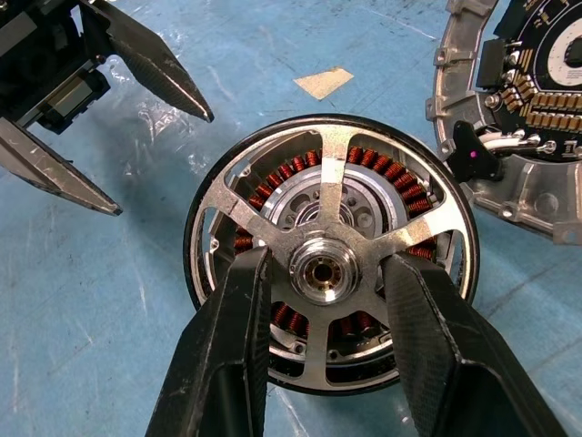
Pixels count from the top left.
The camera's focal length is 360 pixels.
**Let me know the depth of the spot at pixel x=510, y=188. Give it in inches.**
roughly 4.0 inches

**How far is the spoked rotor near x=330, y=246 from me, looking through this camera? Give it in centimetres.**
roughly 9.3 centimetres

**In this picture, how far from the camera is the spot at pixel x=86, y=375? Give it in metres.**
roughly 0.172 metres

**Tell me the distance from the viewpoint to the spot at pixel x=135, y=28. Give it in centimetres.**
roughly 14.2 centimetres

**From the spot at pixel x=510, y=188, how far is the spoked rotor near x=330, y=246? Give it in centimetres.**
roughly 5.5 centimetres

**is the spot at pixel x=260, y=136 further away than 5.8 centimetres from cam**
yes

